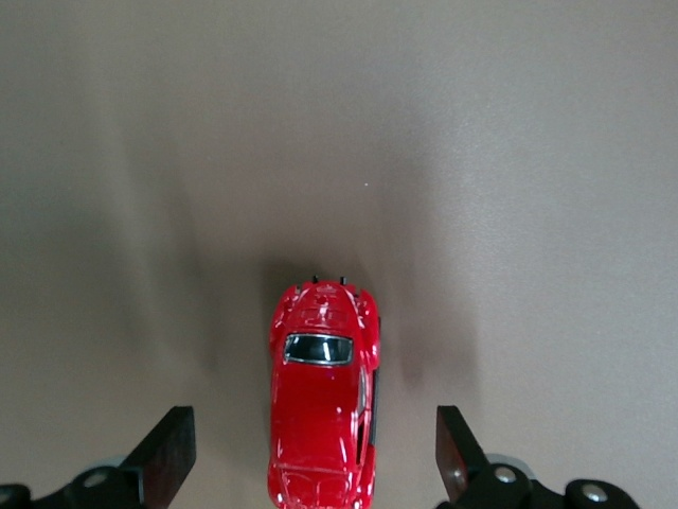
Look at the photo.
Q1. how should the end effector move to reach the toy seen at 323,345, relative to itself
A) 0.4 centimetres to the right, 3.5 centimetres up, 2.3 centimetres back
B) 0.4 centimetres to the right, 3.5 centimetres down, 2.3 centimetres back
A1. A

